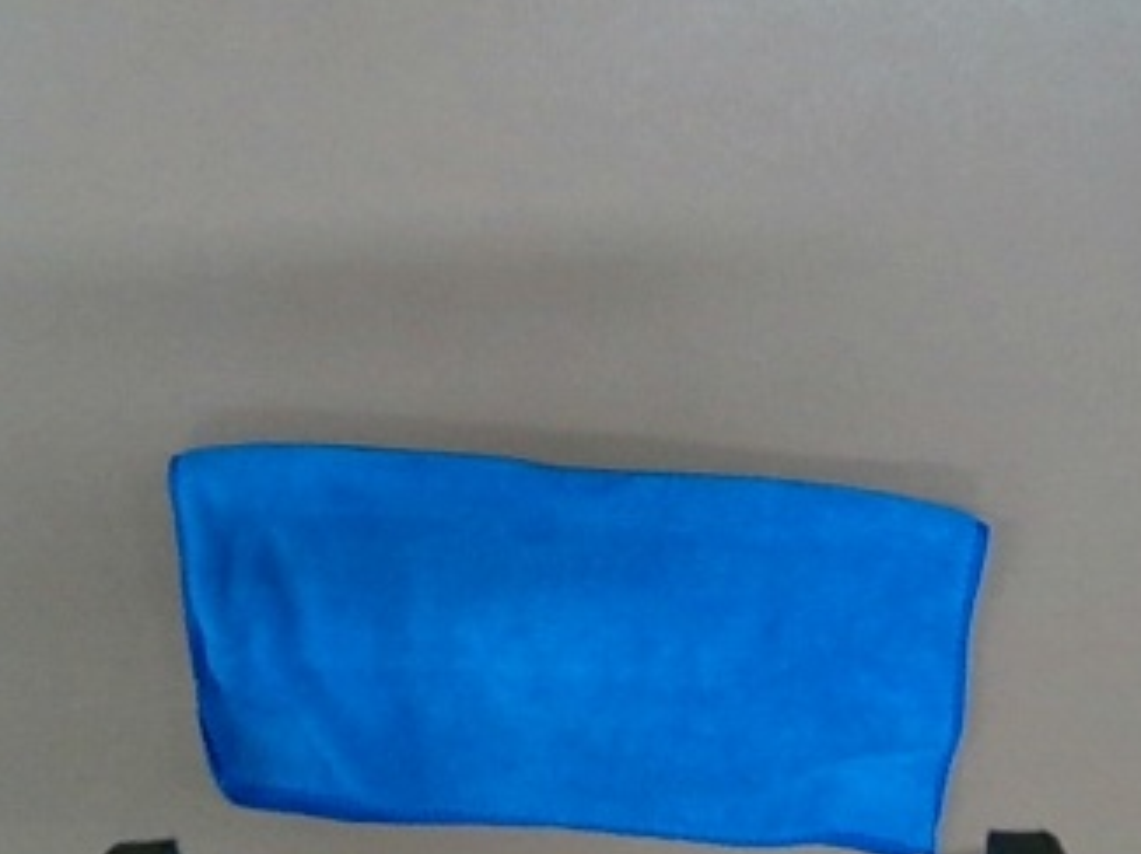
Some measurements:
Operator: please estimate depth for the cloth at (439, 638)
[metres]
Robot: 0.516 metres.
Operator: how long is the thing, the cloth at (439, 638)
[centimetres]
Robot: 29.4 centimetres.
